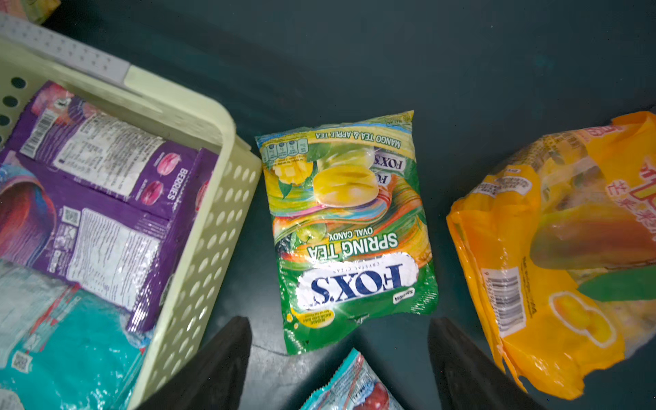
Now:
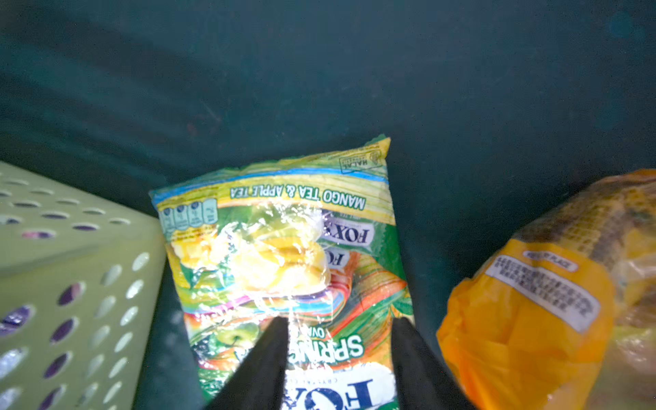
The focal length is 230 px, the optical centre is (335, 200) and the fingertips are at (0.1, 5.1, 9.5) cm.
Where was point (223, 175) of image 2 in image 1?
[305, 129]
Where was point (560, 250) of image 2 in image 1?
[512, 166]
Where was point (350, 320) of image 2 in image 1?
[389, 223]
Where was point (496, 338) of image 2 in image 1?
[481, 210]
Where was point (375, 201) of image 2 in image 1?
[406, 144]
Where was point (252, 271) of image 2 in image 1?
[327, 186]
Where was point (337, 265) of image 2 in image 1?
[383, 183]
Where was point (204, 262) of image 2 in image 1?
[295, 179]
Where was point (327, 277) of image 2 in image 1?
[376, 191]
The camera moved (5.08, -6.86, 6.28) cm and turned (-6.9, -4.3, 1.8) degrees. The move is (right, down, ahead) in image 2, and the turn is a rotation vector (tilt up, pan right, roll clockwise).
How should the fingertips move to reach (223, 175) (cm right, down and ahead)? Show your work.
In image 1: (305, 129)
Lens distortion: small
Corrected for the turn = (305, 129) rotated by (6.9, 4.3, -1.8) degrees = (319, 99)
Parallax in x = 319 − 223 = 96 px
Pixels from centre = 319 − 335 = -16 px
Depth = (focal length × move right − pixels from centre × move ahead) ÷ parallax = (230 × 5.08 − (-16) × 6.28) ÷ 96 = (1168.4 − (-100.48)) ÷ 96 = 1268.88 ÷ 96 = 13.2 cm
Right of the camera = (x − centre x) × depth ÷ focal length = (223 − 335) × 13.2 ÷ 230 = -6.4 cm
Down from the camera = (y − centre y) × depth ÷ focal length = (175 − 200) × 13.2 ÷ 230 = -1.4 cm
Offset = (right, down, depth) − fingertips = (-6.4, -1.4, 13.2) − (0.1, 5.1, 9.5) = (-6.5, -6.5, 3.7) cm
Between the fingers? no
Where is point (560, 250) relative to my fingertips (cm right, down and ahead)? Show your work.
In image 1: (512, 166)
Lens distortion: small
Corrected for the turn = (512, 166) rotated by (6.9, 4.3, -1.8) degrees = (545, 127)
Parallax in y = 127 − 250 = -123 px
Pixels from centre = 127 − 200 = -73 px
Depth = (focal length × move down − pixels from centre × move ahead) ÷ parallax = (230 × (-6.86) − (-73) × 6.28) ÷ (-123) = (-1577.8 − (-458.44)) ÷ (-123) = -1119.36 ÷ (-123) = 9.1 cm
Right of the camera ≈ 8.9 cm
Down from the camera ≈ 1.8 cm
Offset = (right, down, depth) − fingertips = (8.9, 1.8, 9.1) − (0.1, 5.1, 9.5) = (8.8, -3.3, -0.4) cm
Between the fingers? no
